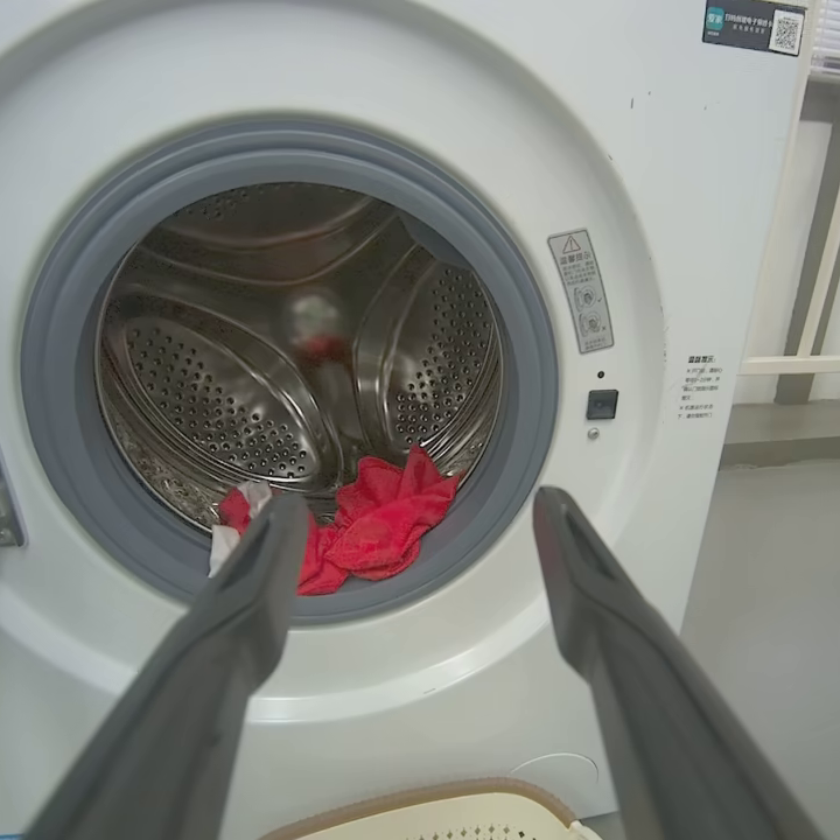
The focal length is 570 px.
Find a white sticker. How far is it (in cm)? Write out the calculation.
Position in the image: (574, 258)
Edge pixels: (566, 232), (600, 349)
Size in the image = sqrt((600 - 566)^2 + (349 - 232)^2) = 122 px
Physical size: about 8.1 cm
Distance = focal length * physical size / size in the image = 570 * 8.1 / 122 = 37.8 cm
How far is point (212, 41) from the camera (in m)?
0.283
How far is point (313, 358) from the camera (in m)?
0.720
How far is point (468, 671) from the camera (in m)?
0.462
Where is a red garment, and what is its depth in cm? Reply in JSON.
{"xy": [393, 503], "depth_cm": 46.9}
